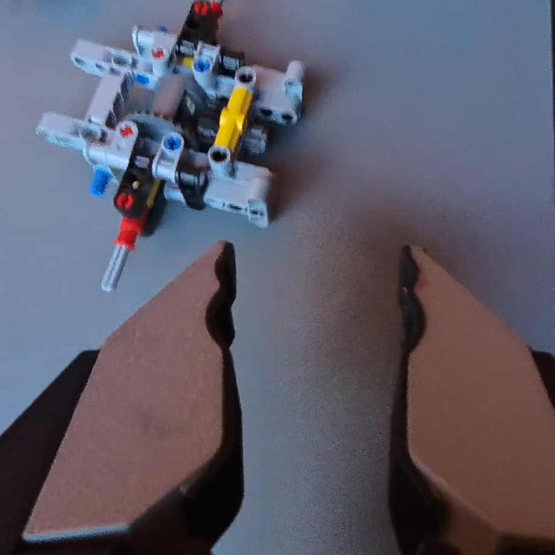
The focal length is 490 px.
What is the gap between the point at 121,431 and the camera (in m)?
0.078

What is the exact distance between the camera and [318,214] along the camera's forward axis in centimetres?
18.9

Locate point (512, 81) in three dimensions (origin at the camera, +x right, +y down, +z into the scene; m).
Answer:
(0.100, -0.082, 0.199)

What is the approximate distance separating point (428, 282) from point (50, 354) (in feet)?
0.452

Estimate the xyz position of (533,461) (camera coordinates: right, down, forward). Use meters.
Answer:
(0.038, 0.027, 0.068)

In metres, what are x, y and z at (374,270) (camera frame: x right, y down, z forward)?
(0.038, -0.002, 0.182)

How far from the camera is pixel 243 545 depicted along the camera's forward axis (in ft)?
0.528

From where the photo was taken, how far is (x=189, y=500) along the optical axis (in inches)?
2.66

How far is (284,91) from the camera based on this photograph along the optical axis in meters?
0.185

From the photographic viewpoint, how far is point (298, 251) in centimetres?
18.6

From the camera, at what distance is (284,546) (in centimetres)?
16.0

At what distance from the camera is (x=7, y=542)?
2.51 inches

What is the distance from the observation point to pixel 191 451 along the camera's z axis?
0.241 feet
